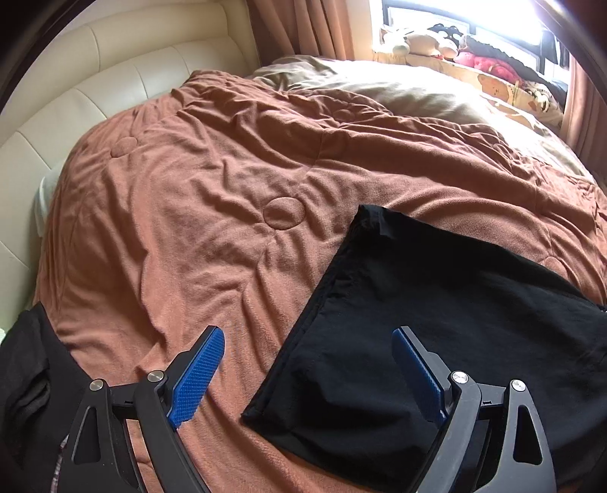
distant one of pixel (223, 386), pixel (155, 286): pixel (155, 286)
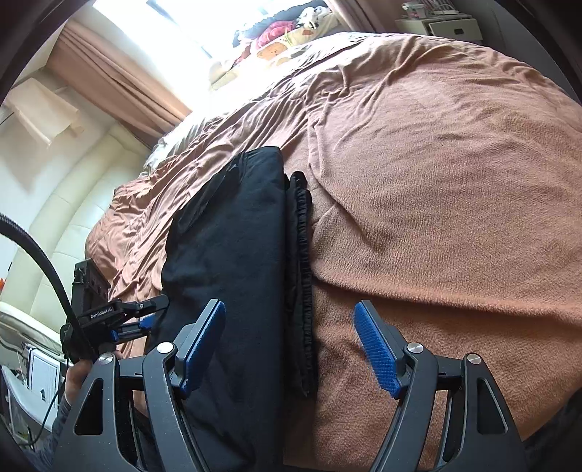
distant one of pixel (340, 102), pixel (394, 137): pixel (340, 102)
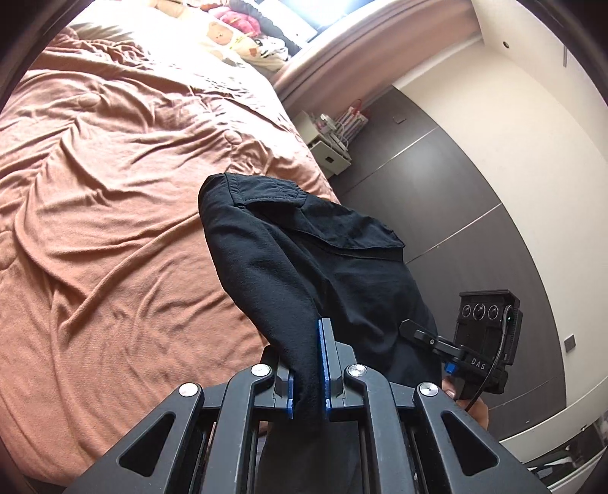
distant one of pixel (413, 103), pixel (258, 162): pixel (413, 103)
